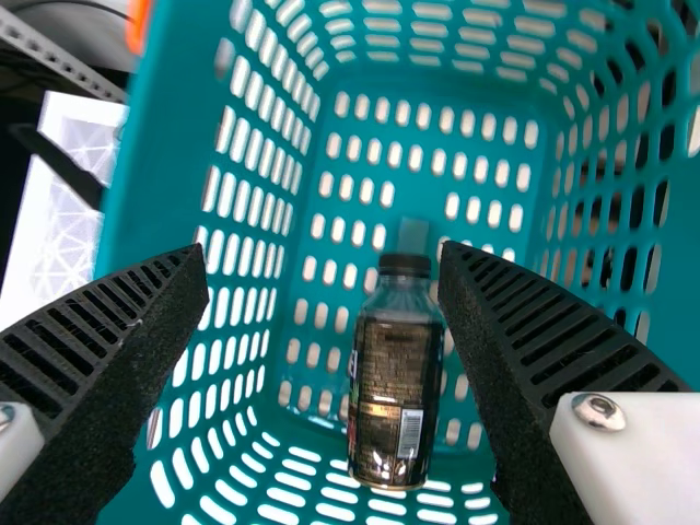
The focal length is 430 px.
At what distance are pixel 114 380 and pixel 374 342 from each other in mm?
230

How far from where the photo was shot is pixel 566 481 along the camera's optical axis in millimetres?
66

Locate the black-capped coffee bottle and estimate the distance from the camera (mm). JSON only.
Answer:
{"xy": [396, 383], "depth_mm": 298}

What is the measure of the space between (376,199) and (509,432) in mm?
305

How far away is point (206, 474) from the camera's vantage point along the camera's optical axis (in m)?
0.275

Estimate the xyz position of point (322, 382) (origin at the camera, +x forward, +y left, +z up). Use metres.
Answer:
(0.380, 0.025, -0.113)

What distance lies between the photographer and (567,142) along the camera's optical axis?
330 mm

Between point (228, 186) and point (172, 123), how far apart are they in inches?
2.62

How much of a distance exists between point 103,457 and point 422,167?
33.1 cm

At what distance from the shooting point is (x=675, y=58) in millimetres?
212

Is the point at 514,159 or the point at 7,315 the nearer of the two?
the point at 514,159

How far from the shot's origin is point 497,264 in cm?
11.8

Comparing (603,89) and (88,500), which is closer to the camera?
(88,500)

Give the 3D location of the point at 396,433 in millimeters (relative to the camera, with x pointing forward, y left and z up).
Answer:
(297, -32, -124)

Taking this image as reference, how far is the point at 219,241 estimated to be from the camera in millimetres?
263

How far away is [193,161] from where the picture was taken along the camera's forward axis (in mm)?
217

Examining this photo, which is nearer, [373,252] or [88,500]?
[88,500]

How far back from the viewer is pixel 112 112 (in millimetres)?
509
